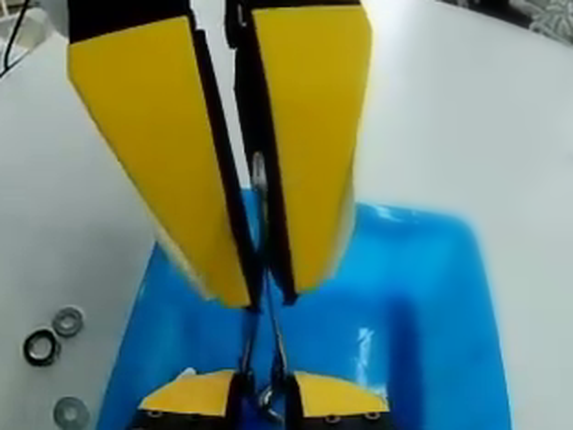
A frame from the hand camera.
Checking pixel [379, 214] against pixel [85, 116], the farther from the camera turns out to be pixel [85, 116].
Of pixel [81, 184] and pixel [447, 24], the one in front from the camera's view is pixel [81, 184].
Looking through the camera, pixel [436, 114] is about 31 cm away.
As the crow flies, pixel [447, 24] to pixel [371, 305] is 51 cm.
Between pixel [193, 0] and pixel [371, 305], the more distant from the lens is pixel [193, 0].
